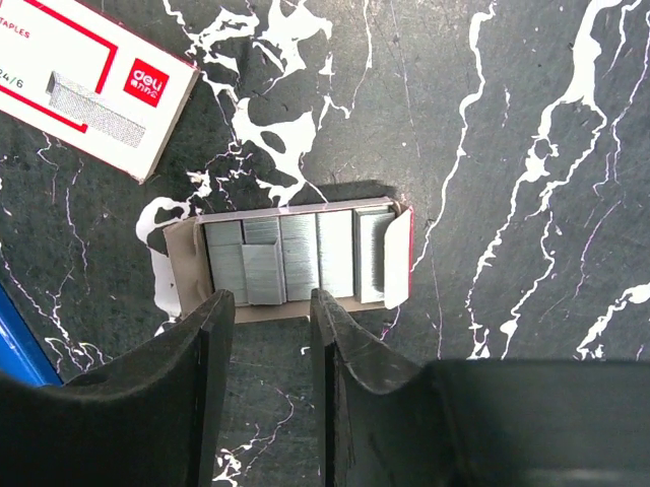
Prompt: So how far is the staples seen at <298, 256> from pixel <73, 308>?
[A] 14.6 cm
[B] 9.0 cm
[C] 38.5 cm
[D] 23.7 cm
Response: [B] 9.0 cm

Prompt: How much further from the camera does the staples seen at <298, 256> appear to be than the red-and-white staple box seen at <50, 76>?
[A] 9.2 cm
[B] 4.1 cm
[C] 2.7 cm
[D] 6.1 cm
Response: [B] 4.1 cm

Prompt: How far apart, point to point, are the red-and-white staple box seen at <50, 76> and pixel <634, 267>?
[A] 110.5 cm
[B] 64.6 cm
[C] 37.8 cm
[D] 22.1 cm
Response: [D] 22.1 cm

Prompt: Depth to pixel <73, 308>, please.
[A] 55.1 cm
[B] 16.2 cm
[C] 29.9 cm
Response: [B] 16.2 cm

Prompt: How far is it from pixel <371, 180> over to pixel <112, 307>?
[A] 10.9 cm
[B] 19.7 cm
Response: [A] 10.9 cm

Prompt: So how far away from us is pixel <624, 21> in this picture?
[A] 14.6 cm
[B] 6.9 cm
Response: [A] 14.6 cm

Prompt: What depth would a depth sensor at the camera report for pixel <618, 25>?
[A] 14.6 cm
[B] 23.2 cm
Response: [A] 14.6 cm

Prompt: Less than 33 cm between the lens and pixel <371, 180>?
[A] Yes
[B] No
Response: [A] Yes

